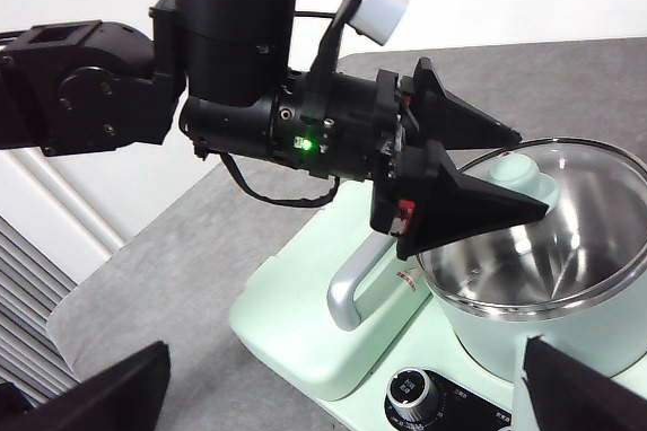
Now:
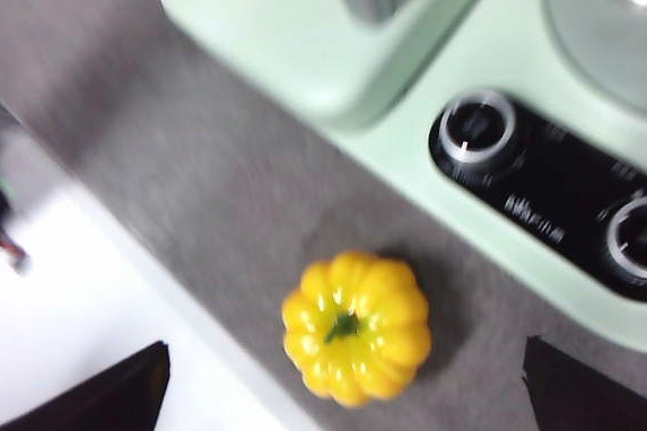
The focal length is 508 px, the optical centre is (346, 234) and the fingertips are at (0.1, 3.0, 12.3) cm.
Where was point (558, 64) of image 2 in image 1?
[461, 354]
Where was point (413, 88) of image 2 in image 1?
[376, 371]
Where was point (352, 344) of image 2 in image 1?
out of view
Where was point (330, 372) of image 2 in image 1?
out of view
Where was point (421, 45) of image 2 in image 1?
[379, 343]
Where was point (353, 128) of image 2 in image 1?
[338, 397]
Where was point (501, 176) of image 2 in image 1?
[429, 424]
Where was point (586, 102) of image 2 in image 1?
[478, 375]
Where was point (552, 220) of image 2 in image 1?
out of view
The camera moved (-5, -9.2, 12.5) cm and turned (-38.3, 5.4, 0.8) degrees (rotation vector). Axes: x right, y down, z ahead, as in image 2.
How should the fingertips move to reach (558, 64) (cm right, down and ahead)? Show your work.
In image 1: (461, 354)
Lens distortion: small
Corrected for the turn = (461, 354) rotated by (38.3, -5.4, -0.8) degrees = (416, -4)
Shift in x = 416 - 558 = -142 px
Pixels from centre = 416 - 346 = 70 px
Depth = (focal length × move right - pixels from centre × move ahead) / shift = (508 × (-5) - 70 × 12.5) / (-142) = (-2540 - 875) / (-142) = -3415 / (-142) = 24.0 cm
Right of the camera = (x - centre x) × depth / focal length = (558 - 346) × 24.0 / 508 = 10.0 cm
Down from the camera = (y - centre y) × depth / focal length = (64 - 234) × 24.0 / 508 = -8.0 cm
Offset = (right, down, depth) - fingertips = (10.0, -8.0, 24.0) - (0.1, 3.0, 12.3) = (9.9, -11.0, 11.7) cm
If I closed now, would that point be between the fingertips? no
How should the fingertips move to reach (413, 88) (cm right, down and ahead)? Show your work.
In image 1: (376, 371)
Lens distortion: small
Corrected for the turn = (376, 371) rotated by (38.3, -5.4, -0.8) degrees = (326, 16)
Shift in x = 326 - 413 = -87 px
Pixels from centre = 326 - 346 = -20 px
Depth = (focal length × move right - pixels from centre × move ahead) / shift = (508 × (-5) - (-20) × 12.5) / (-87) = (-2540 - (-250)) / (-87) = -2290 / (-87) = 26.3 cm
Right of the camera = (x - centre x) × depth / focal length = (413 - 346) × 26.3 / 508 = 3.5 cm
Down from the camera = (y - centre y) × depth / focal length = (88 - 234) × 26.3 / 508 = -7.6 cm
Offset = (right, down, depth) - fingertips = (3.5, -7.6, 26.3) - (0.1, 3.0, 12.3) = (3.4, -10.6, 14.0) cm
If I closed now, would that point be between the fingertips? no
